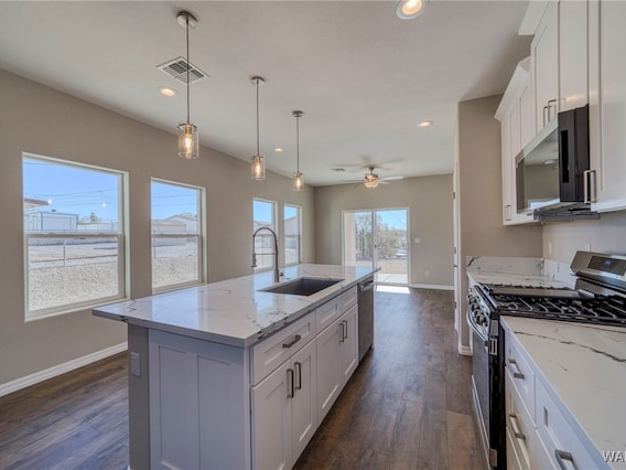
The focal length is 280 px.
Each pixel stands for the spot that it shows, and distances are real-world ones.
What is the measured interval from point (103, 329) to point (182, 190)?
2.05 m

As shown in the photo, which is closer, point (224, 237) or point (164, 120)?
point (164, 120)

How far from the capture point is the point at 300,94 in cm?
280

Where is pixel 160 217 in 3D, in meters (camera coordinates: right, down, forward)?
(-2.09, -0.24, 3.78)

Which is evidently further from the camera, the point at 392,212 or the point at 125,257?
the point at 392,212

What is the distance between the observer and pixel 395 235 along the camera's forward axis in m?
7.19

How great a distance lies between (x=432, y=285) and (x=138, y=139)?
21.3ft

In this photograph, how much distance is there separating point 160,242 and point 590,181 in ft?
13.7

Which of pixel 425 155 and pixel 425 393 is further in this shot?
pixel 425 155

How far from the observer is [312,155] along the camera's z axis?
4909 millimetres

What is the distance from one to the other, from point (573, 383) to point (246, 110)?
336cm

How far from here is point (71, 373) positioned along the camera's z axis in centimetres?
270

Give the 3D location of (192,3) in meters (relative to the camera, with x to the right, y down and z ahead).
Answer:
(-0.74, -1.41, 1.68)

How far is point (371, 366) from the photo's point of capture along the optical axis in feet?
9.19

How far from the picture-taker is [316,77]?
2499 mm

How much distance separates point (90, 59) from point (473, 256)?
12.9 feet

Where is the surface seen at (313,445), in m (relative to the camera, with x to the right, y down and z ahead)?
(0.00, 1.34, 1.77)

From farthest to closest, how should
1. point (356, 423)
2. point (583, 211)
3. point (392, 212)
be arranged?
point (392, 212) → point (356, 423) → point (583, 211)

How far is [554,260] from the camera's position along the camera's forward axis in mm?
2432

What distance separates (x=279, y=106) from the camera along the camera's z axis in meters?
3.06

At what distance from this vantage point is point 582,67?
4.05 feet

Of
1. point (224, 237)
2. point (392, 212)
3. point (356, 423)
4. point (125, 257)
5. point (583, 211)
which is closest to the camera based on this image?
point (583, 211)

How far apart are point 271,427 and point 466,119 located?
3.27m
